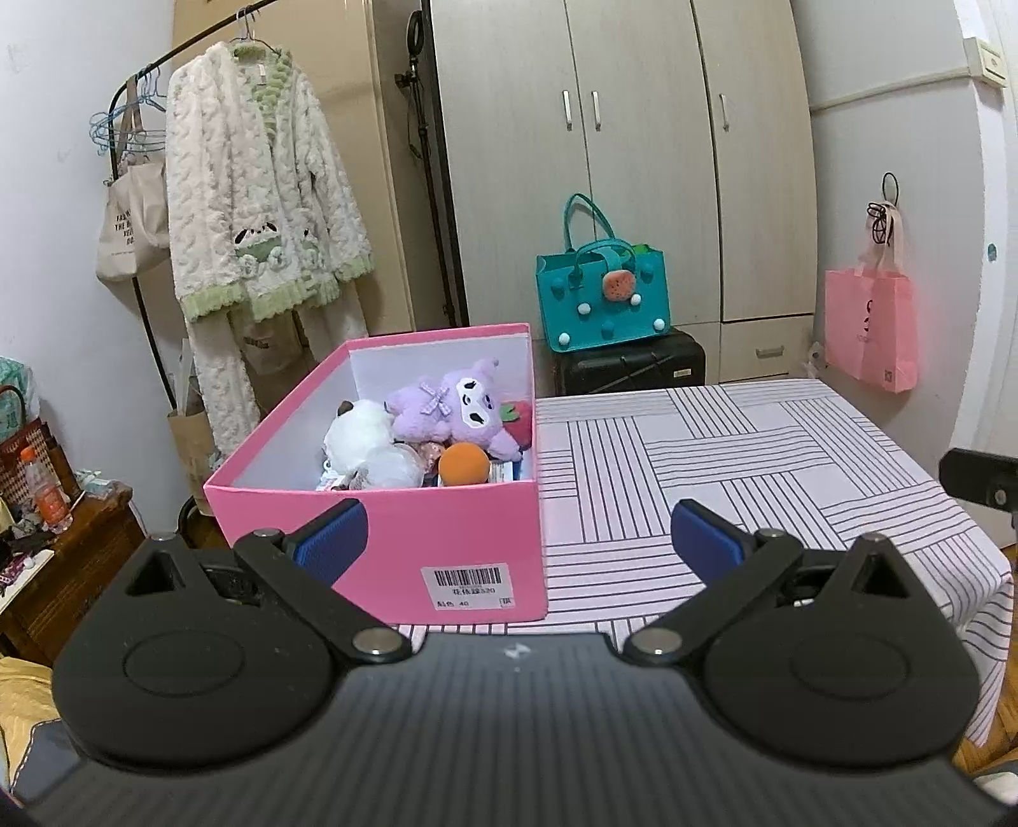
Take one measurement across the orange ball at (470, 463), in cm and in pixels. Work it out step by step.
True size ≈ 4.3 cm
Opposite edges: (435, 465), (490, 462)
Apparent size = √((490 - 435)² + (465 - 462)²) = 55 px
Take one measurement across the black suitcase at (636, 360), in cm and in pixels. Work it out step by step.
True size ≈ 36.3 cm
Opposite edges: (555, 368), (706, 354)
Apparent size = √((706 - 555)² + (368 - 354)²) = 152 px
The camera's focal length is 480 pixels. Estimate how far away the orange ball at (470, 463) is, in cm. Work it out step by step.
Distance = focal length · true size / apparent size = 480 · 4.3 / 55 = 37.5 cm
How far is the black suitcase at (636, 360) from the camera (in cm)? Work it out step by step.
Distance = focal length · true size / apparent size = 480 · 36.3 / 152 = 114.6 cm
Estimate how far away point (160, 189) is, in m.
0.907
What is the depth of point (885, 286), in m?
0.812
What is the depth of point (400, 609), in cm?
27.1
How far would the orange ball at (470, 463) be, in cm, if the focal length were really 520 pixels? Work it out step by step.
Distance = focal length · true size / apparent size = 520 · 4.3 / 55 = 40.7 cm
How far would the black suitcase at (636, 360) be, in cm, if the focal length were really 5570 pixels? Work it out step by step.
Distance = focal length · true size / apparent size = 5570 · 36.3 / 152 = 1330.2 cm
